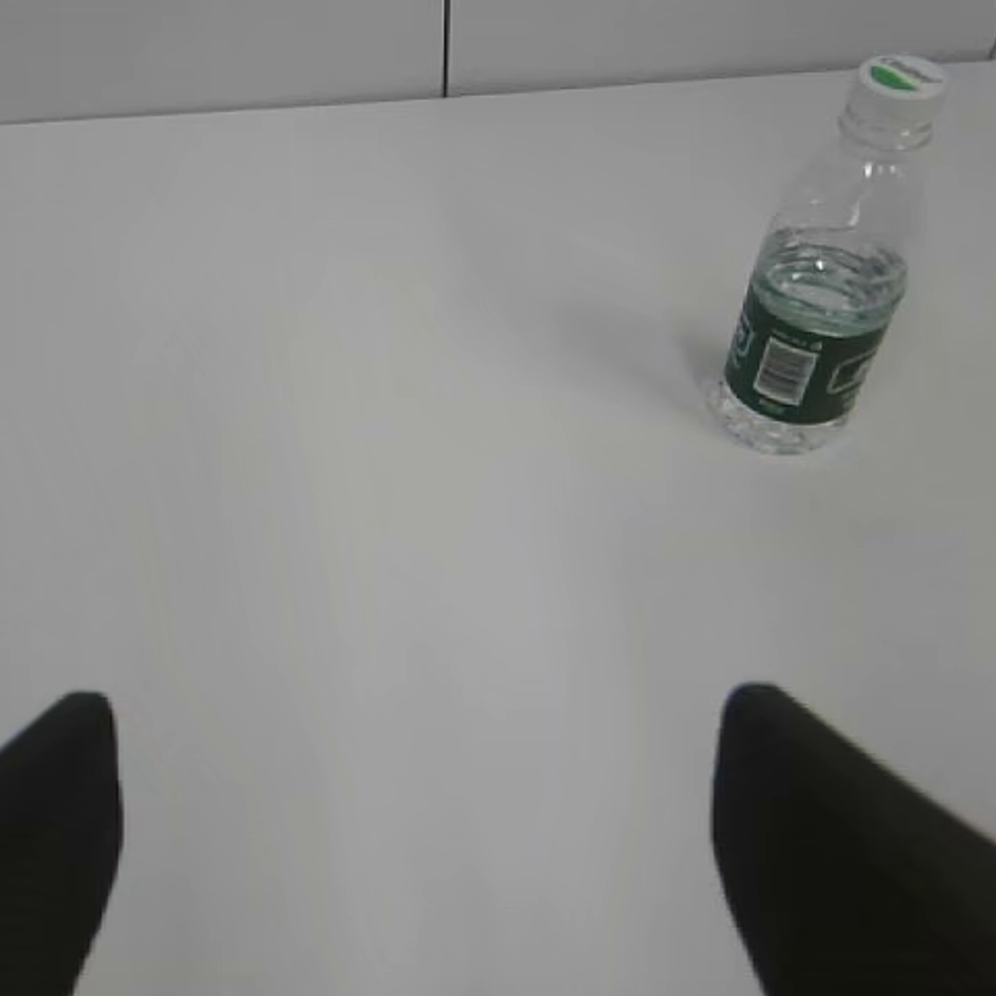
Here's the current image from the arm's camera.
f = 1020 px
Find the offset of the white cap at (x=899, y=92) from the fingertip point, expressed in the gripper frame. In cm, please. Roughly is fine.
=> That's 18 cm right, 7 cm up and 29 cm forward.
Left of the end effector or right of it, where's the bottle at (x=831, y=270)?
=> Right, I think.
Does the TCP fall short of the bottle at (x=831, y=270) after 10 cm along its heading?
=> Yes.
